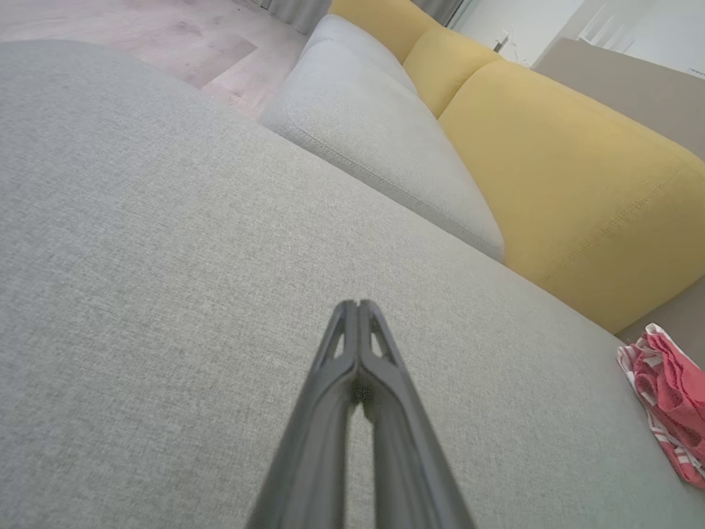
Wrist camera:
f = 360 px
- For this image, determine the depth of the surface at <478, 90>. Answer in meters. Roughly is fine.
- 1.37 m
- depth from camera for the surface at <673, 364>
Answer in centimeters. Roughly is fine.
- 40 cm
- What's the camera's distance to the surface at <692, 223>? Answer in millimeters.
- 634 mm
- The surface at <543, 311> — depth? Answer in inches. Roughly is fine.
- 18 in
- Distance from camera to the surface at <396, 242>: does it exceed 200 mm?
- yes
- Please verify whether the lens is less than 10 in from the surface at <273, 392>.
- yes
